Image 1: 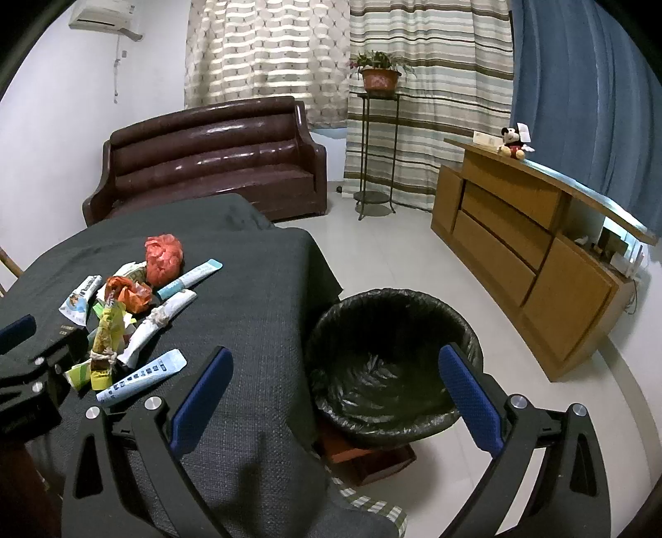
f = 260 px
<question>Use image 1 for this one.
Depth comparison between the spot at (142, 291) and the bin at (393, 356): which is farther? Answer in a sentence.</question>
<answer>I'd go with the bin at (393, 356).</answer>
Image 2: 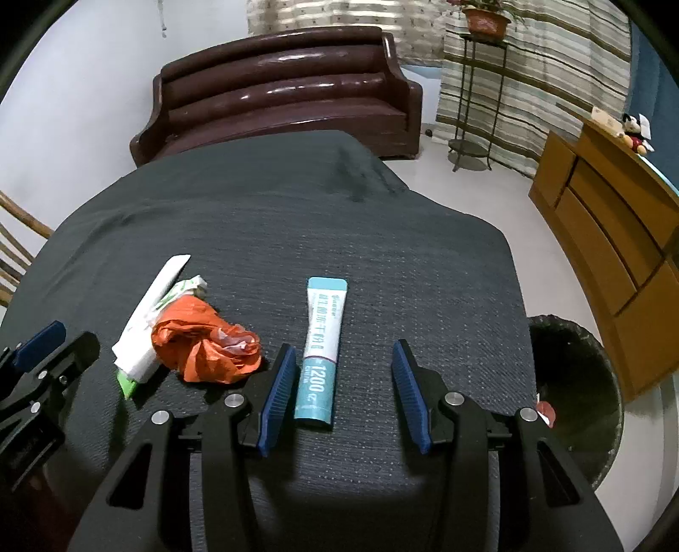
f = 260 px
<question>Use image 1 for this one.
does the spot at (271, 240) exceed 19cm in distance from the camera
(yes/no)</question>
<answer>yes</answer>
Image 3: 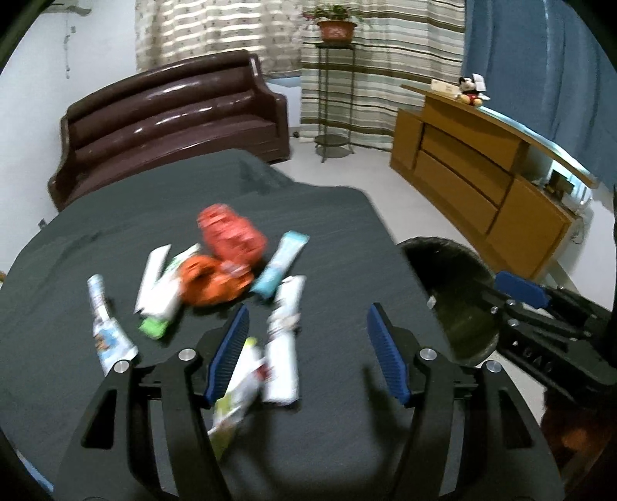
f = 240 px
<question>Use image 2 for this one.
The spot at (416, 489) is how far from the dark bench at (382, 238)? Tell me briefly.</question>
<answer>16.1cm</answer>
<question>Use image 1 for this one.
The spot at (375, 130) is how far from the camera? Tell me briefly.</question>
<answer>Looks like 175.0cm.</answer>
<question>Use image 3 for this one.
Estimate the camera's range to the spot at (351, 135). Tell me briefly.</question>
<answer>188.7cm or so.</answer>
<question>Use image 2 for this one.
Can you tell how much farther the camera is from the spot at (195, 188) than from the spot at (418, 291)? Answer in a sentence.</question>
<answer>That's about 14.0cm.</answer>
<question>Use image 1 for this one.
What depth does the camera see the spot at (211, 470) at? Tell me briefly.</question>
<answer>10.3cm, roughly.</answer>
